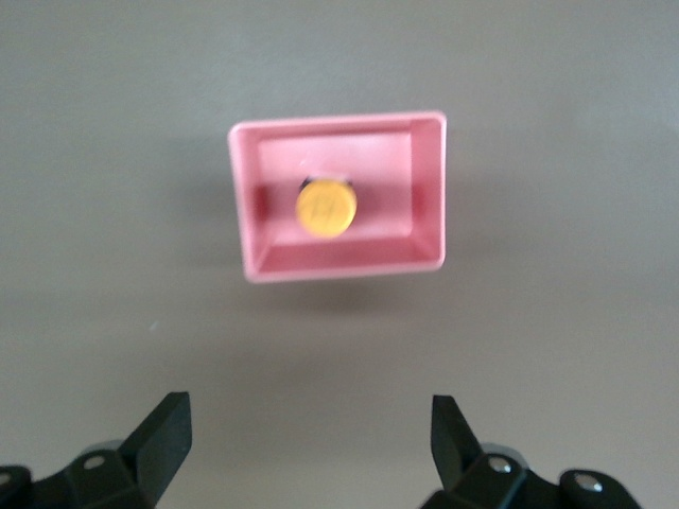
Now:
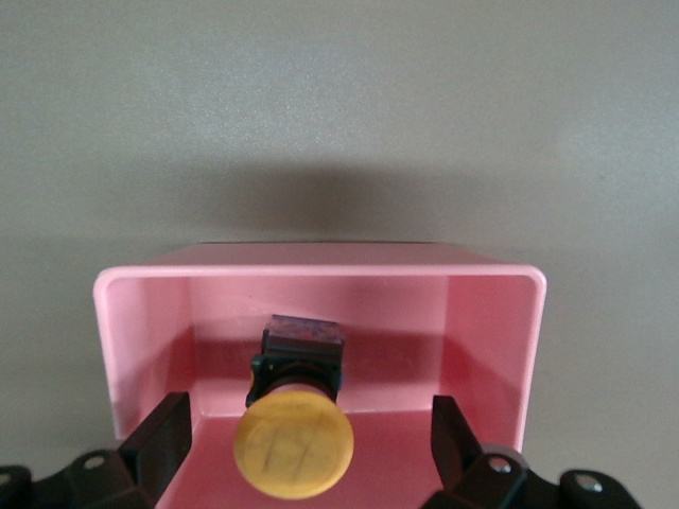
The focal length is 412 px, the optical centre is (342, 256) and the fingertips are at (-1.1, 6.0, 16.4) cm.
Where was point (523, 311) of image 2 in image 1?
[437, 142]
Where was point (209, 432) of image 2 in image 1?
[277, 249]
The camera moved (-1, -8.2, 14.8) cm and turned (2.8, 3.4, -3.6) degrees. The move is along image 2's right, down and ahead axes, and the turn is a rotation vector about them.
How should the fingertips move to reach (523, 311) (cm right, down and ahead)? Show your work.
Same point in image 1: (437, 142)
Lens distortion: small
With the camera's turn undone = (437, 142) rotated by (-2.8, -3.4, 3.6) degrees = (417, 170)
Shift in y = 170 − 311 = -141 px
Pixels from centre = 170 − 256 = -86 px
Depth = (focal length × move down − pixels from centre × move ahead) / shift = (412 × (-8.2) − (-86) × 14.8) / (-141) = (-3378.4 − (-1272.8)) / (-141) = -2105.6 / (-141) = 14.9 cm
Right of the camera = (x − centre x) × depth / focal length = (523 − 342) × 14.9 / 412 = 6.5 cm
Down from the camera = (y − centre y) × depth / focal length = (311 − 256) × 14.9 / 412 = 2.0 cm
From the fingertips = (right, down, depth) − fingertips = (6.5, 2.0, 14.9) − (-1.1, 6.0, 16.4) = (7.6, -4.0, -1.5) cm
Between the fingers? no
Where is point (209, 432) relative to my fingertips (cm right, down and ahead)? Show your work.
Same point in image 1: (277, 249)
Lens distortion: small
With the camera's turn undone = (277, 249) rotated by (-2.8, -3.4, 3.6) degrees = (252, 264)
Shift in y = 264 − 432 = -168 px
Pixels from centre = 264 − 256 = 8 px
Depth = (focal length × move down − pixels from centre × move ahead) / shift = (412 × (-8.2) − 8 × 14.8) / (-168) = (-3378.4 − 118.4) / (-168) = -3496.8 / (-168) = 20.8 cm
Right of the camera = (x − centre x) × depth / focal length = (209 − 342) × 20.8 / 412 = -6.7 cm
Down from the camera = (y − centre y) × depth / focal length = (432 − 256) × 20.8 / 412 = 8.9 cm
From the fingertips = (right, down, depth) − fingertips = (-6.7, 8.9, 20.8) − (-1.1, 6.0, 16.4) = (-5.6, 2.9, 4.4) cm
Between the fingers? no
